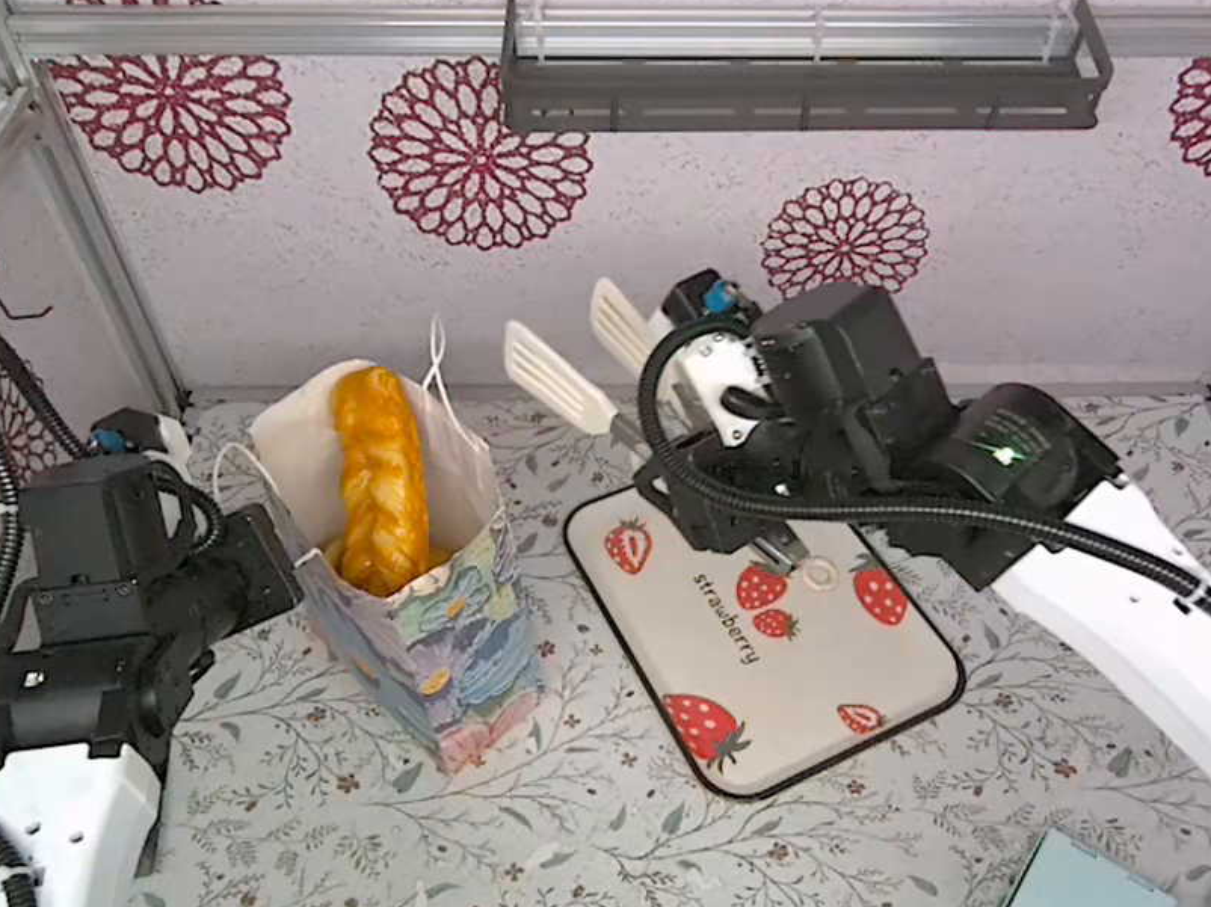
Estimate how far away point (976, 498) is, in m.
0.477
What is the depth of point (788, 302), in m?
0.546
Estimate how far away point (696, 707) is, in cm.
99.3
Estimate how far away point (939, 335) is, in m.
1.241
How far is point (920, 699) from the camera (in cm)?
99.1
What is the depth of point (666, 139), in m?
1.051
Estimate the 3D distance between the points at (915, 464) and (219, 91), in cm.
79.9
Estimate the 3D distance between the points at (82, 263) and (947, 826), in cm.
96.4
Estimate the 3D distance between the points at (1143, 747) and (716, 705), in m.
0.372
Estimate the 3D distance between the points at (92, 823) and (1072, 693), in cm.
81.6
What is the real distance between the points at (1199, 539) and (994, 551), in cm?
74.2
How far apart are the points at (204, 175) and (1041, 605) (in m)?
0.903
